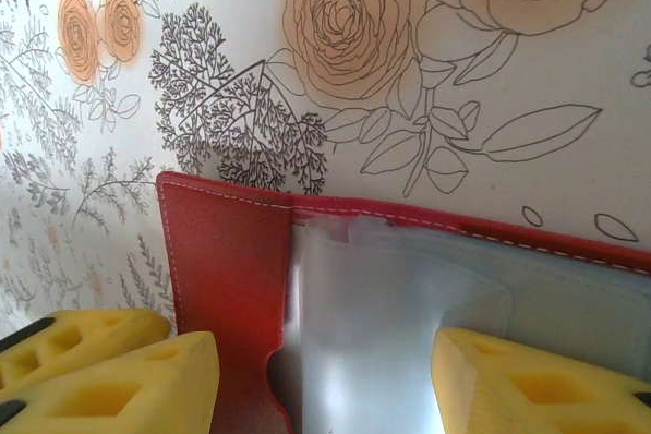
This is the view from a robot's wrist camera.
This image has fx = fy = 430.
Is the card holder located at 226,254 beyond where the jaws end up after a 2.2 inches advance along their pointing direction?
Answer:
No.
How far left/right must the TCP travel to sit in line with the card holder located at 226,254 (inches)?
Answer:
1.2 inches to the left.
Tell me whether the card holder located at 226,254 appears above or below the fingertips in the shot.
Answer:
Above.
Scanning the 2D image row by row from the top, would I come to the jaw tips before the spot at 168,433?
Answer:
Yes.
